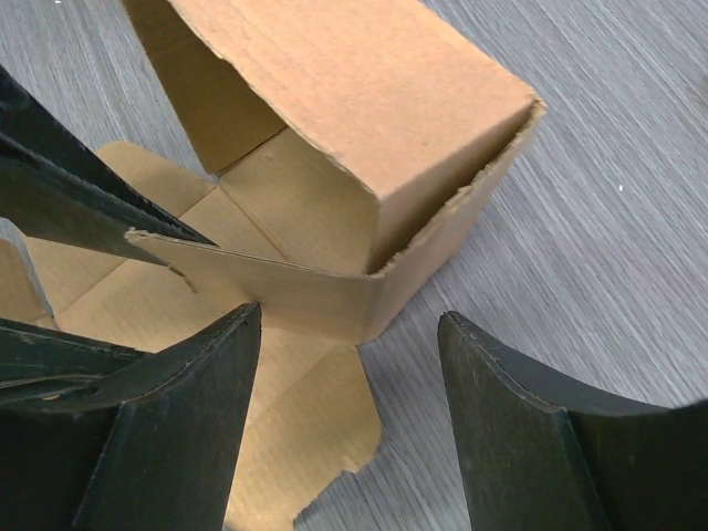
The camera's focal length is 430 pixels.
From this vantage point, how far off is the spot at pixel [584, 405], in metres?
Estimated at 0.067 m.

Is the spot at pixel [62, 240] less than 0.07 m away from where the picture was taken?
No

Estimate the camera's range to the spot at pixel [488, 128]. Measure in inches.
Approximately 4.1 in.

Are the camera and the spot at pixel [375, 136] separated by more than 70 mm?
Yes

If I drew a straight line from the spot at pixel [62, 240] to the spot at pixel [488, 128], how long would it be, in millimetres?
About 144 mm, straight-line.

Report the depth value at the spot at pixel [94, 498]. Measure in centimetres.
That's 6.1 cm.

